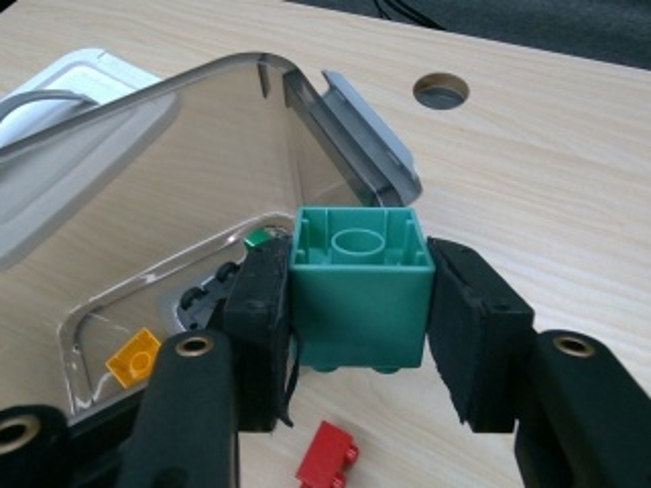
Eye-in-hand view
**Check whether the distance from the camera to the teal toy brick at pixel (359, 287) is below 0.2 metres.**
yes

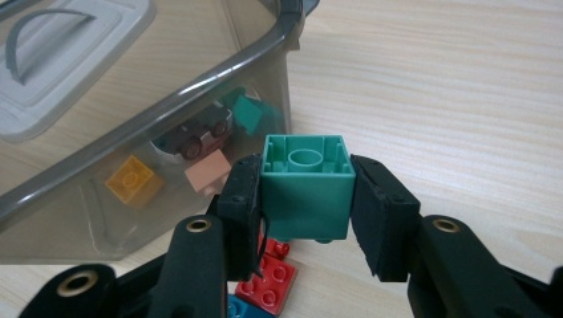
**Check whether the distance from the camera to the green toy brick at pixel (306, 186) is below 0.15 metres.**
yes

